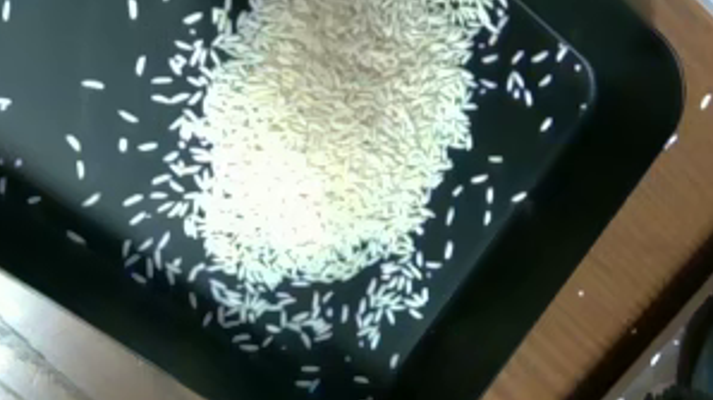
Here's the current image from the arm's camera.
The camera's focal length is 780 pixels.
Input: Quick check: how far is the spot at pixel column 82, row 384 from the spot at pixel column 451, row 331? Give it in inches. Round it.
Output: 5 inches
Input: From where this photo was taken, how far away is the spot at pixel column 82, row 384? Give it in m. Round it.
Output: 0.28 metres
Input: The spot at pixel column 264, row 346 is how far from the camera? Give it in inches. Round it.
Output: 11 inches
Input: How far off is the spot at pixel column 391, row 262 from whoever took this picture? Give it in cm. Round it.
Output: 30 centimetres
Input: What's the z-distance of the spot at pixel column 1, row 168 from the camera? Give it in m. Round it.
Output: 0.25 metres
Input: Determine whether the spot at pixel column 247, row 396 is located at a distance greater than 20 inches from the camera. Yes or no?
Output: no
